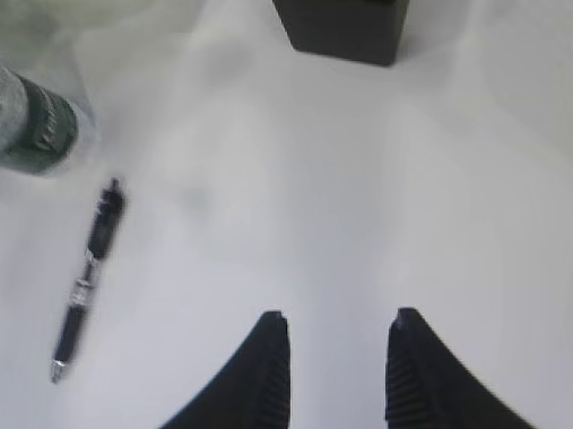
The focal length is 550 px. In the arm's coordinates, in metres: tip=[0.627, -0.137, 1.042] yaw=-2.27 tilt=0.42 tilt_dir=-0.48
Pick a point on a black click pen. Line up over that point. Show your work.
Black click pen: pixel (112, 203)
Where the gripper would land: (362, 241)
Error right in the image ~ -0.175 m
Error up in the image ~ 0.026 m
Image right, in the arm's axes = (cos(yaw), sin(yaw)) = (cos(-2.27), sin(-2.27)) = (-0.644, -0.765)
Image up, in the arm's axes = (-sin(yaw), cos(yaw)) = (0.765, -0.644)
Move = error right * image right + error up * image up = -0.175 * (-0.644, -0.765) + 0.026 * (0.765, -0.644) = (0.133, 0.117) m
Goal = tip + move = (0.627, -0.137) + (0.133, 0.117) = (0.760, -0.020) m
Length of the move = sqrt(0.133**2 + 0.117**2) = 0.177 m
Lined up to begin with (within 0.02 m)? 0.177 >= 0.02, so no
